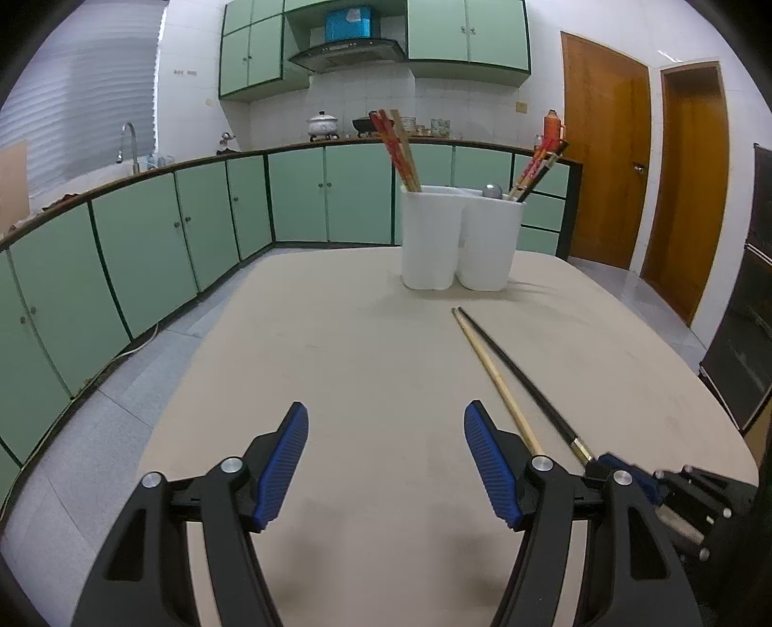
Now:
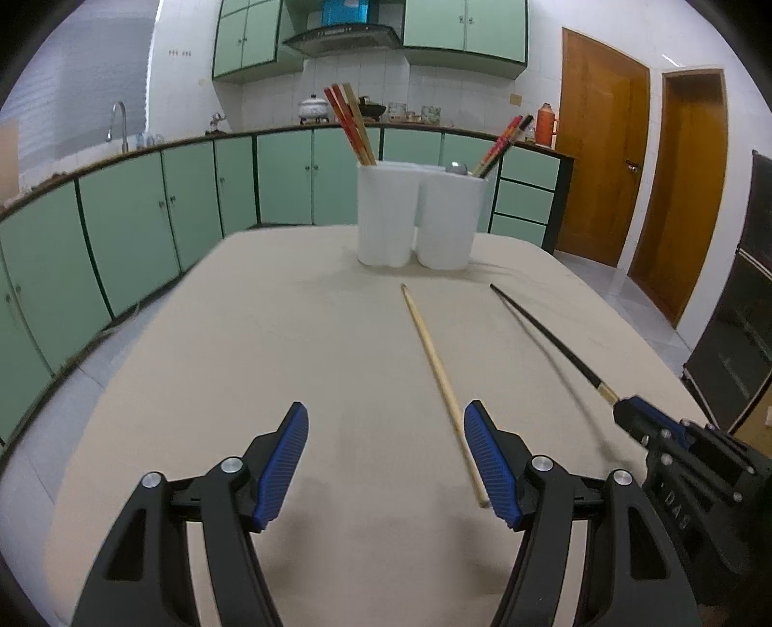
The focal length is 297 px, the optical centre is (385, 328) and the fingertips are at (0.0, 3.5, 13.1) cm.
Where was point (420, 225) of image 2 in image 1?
[462, 248]
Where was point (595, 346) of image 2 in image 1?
[627, 357]
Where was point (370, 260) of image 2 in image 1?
[416, 284]
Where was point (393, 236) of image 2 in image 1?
[438, 260]
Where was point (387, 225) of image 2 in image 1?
[433, 250]
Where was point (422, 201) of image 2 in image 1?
[465, 225]
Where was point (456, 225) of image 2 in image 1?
[497, 248]
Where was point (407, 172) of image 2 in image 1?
[452, 197]
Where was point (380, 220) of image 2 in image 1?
[426, 244]
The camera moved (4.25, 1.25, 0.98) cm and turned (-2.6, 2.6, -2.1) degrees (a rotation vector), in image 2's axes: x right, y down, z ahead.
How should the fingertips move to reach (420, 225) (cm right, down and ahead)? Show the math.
In image 1: (462, 248)
Lens distortion: too large to triangulate
Depth by eye ≈ 34.0 cm
Right of the camera ≈ 4.1 cm
Down from the camera ≈ -12.3 cm
From the fingertips = (right, down, depth) - fingertips = (4.1, -12.3, 34.0) - (0.0, 3.5, 13.1) = (4.1, -15.8, 20.9) cm
Between the fingers? no
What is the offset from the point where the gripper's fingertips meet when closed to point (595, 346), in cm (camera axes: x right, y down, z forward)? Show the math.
In image 1: (627, 357)
Lens distortion: too large to triangulate
Depth by eye ≈ 25.3 cm
Right of the camera ≈ 22.0 cm
Down from the camera ≈ 1.9 cm
From the fingertips = (right, down, depth) - fingertips = (22.0, 1.9, 25.3) - (0.0, 3.5, 13.1) = (22.0, -1.6, 12.2) cm
Between the fingers? no
